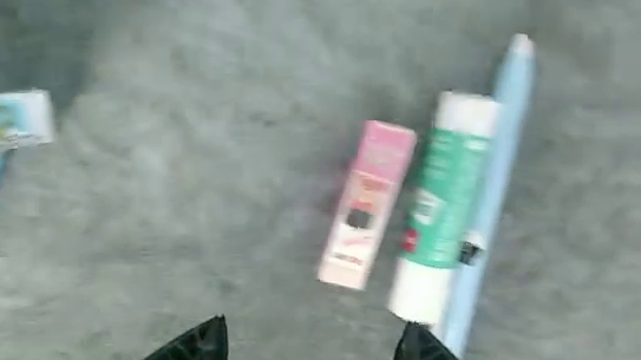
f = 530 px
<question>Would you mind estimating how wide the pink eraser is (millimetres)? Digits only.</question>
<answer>19</answer>
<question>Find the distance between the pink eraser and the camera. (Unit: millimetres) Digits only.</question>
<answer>188</answer>
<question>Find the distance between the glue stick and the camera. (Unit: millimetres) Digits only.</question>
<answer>187</answer>
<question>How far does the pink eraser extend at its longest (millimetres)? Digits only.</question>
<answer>59</answer>
